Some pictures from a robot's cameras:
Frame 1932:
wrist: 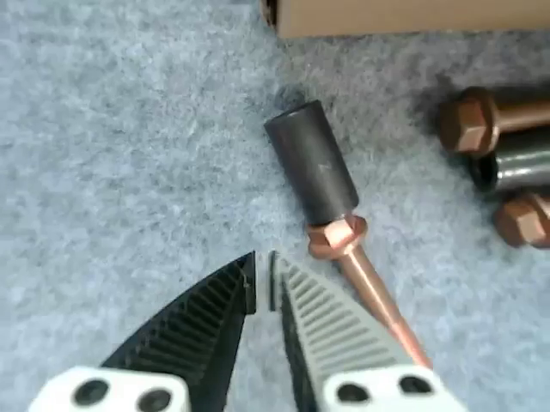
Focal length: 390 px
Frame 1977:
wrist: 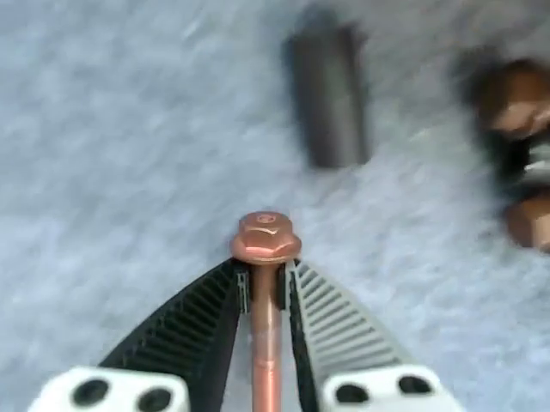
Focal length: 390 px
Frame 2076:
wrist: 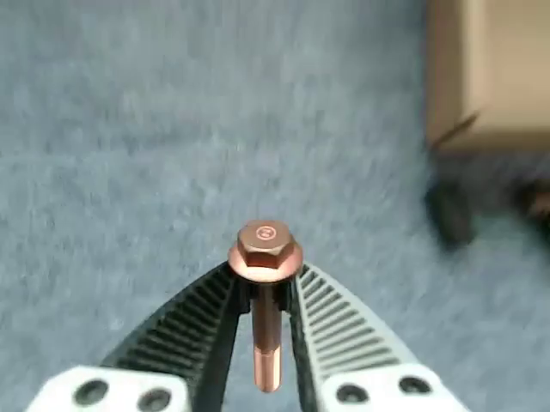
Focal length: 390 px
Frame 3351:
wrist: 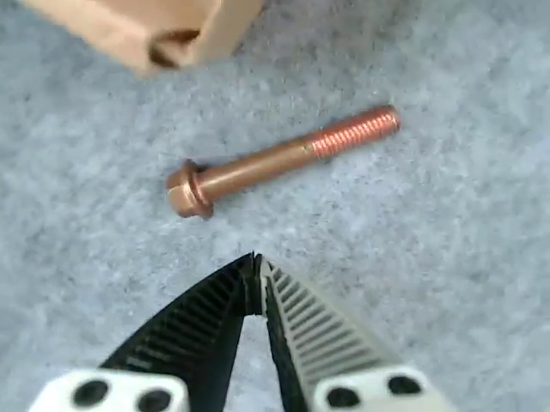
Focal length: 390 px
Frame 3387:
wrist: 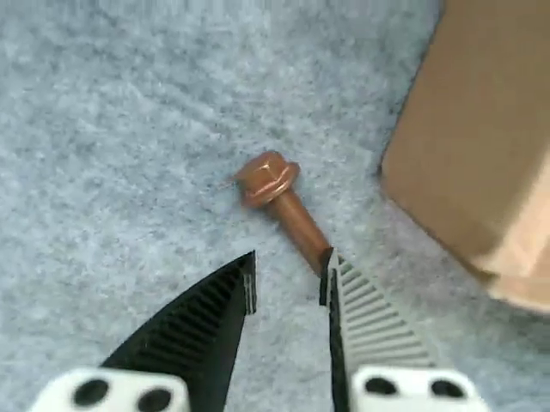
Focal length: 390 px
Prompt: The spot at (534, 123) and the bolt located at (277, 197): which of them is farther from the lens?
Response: The bolt located at (277, 197)

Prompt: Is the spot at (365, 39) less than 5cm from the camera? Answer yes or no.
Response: No

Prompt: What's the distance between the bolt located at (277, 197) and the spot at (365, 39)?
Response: About 5.2cm

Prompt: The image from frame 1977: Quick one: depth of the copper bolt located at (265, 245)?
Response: About 11.7cm

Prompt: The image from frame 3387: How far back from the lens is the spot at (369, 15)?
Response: About 11.1cm

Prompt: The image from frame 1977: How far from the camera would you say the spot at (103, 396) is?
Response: About 7.2cm

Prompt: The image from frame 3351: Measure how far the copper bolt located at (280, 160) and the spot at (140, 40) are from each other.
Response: About 7.2cm

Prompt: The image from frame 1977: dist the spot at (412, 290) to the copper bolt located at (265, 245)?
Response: About 5.8cm

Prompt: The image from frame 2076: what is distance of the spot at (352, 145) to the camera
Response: About 24.0cm

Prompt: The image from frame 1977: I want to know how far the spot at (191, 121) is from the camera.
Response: About 11.5cm

